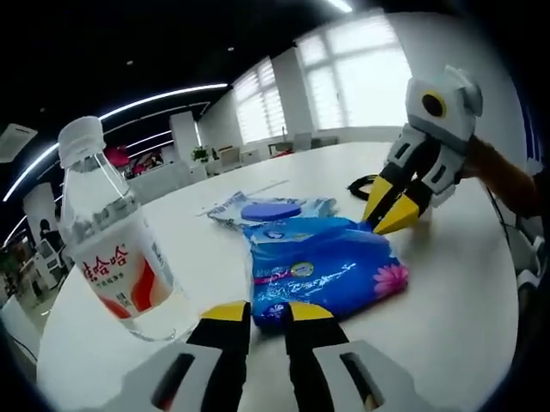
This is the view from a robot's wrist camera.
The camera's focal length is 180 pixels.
So is the point at <311, 197> further from the camera than 700 millimetres, would you say? Answer yes or no.
no
Which of the point at <183, 199> and the point at <392, 215> is at the greater distance from the camera?
The more distant is the point at <183, 199>.
Answer this for the image: the point at <282, 239> closer to the camera than the point at <264, 63>? Answer yes or no.
yes
So how much further back is the point at <209, 192> than the point at <262, 232>, then?
Looks like 450 millimetres.
In three-dimensional space, how far apart are the point at <282, 239> and the point at <262, 232>?
I get 20 millimetres.
